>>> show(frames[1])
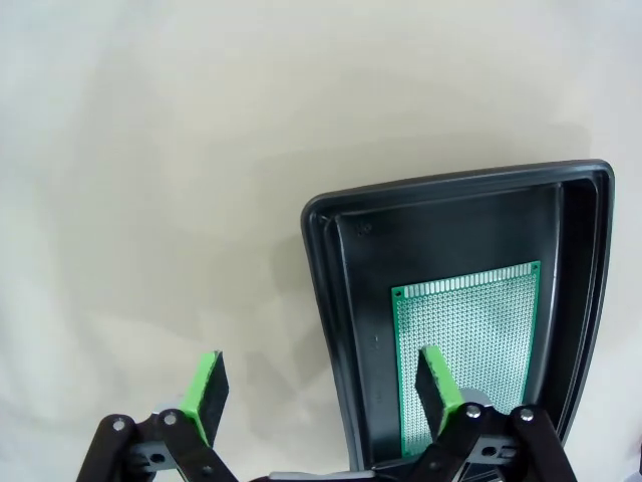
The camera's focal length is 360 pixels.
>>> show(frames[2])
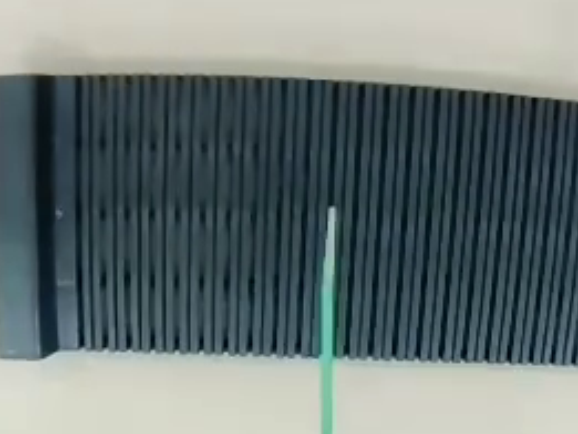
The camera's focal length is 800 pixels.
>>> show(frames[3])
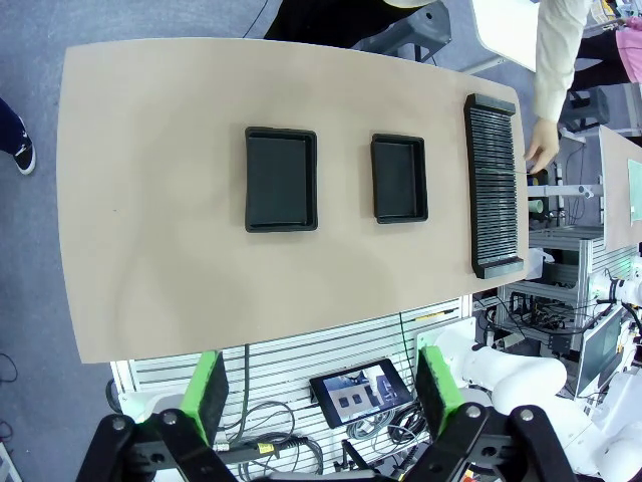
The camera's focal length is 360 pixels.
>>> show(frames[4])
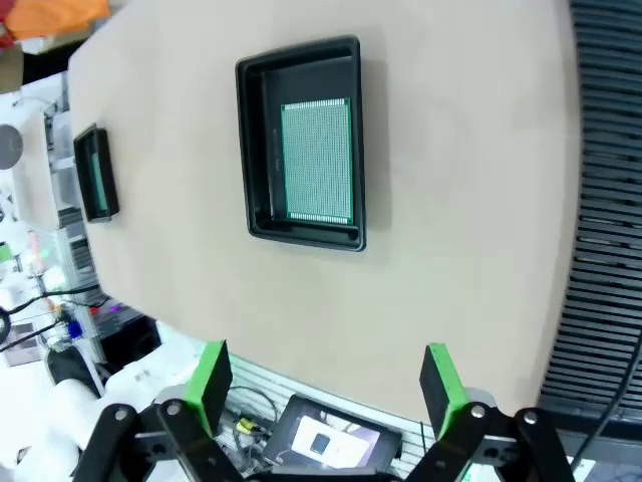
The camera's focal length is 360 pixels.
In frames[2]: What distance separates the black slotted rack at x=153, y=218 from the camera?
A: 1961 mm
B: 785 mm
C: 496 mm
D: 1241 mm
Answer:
C
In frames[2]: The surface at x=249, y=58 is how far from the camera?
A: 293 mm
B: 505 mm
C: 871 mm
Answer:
B
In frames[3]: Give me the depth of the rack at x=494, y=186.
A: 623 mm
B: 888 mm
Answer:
B
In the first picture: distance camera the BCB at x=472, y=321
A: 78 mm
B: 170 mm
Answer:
B
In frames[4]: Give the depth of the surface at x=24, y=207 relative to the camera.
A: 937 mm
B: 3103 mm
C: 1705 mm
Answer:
C
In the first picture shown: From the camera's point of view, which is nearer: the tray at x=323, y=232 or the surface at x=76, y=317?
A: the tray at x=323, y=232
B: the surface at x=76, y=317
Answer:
A
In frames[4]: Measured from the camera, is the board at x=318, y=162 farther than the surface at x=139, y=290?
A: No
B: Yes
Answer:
A
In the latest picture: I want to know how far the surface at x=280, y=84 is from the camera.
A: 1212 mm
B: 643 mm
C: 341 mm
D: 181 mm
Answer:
C
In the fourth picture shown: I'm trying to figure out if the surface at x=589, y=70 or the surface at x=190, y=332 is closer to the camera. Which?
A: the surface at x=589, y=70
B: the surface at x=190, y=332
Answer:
A
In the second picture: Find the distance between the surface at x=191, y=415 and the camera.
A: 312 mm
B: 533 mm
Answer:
B
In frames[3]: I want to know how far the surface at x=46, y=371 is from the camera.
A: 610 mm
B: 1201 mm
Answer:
B
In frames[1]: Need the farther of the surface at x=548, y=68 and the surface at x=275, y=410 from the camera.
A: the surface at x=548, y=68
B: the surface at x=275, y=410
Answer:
B
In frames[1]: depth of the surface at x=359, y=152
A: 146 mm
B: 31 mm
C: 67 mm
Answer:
A
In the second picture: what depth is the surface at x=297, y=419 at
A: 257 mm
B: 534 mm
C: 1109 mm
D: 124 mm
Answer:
B
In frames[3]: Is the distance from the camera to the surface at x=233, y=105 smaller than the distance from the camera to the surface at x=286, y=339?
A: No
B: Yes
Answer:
B
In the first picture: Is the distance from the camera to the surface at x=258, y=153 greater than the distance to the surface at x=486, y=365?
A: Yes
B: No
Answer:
B
